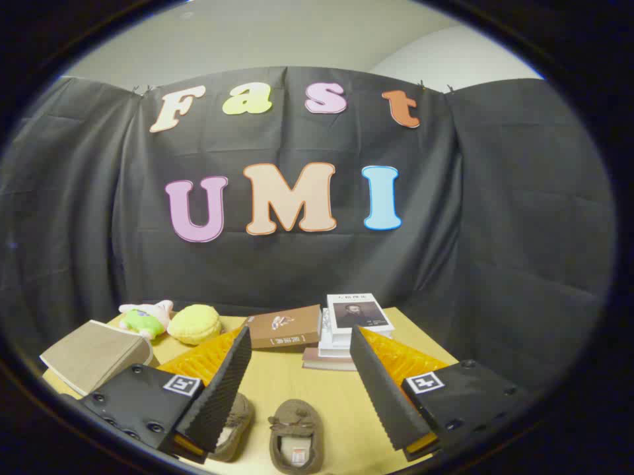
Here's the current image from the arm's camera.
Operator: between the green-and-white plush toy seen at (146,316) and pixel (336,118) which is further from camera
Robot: pixel (336,118)
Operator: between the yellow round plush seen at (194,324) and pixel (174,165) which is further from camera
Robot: pixel (174,165)
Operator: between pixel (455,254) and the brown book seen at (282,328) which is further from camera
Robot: pixel (455,254)
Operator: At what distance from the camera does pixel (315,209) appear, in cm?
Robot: 84.5 cm
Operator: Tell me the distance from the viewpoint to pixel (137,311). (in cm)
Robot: 47.0 cm
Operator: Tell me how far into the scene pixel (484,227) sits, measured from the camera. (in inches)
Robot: 29.1 in
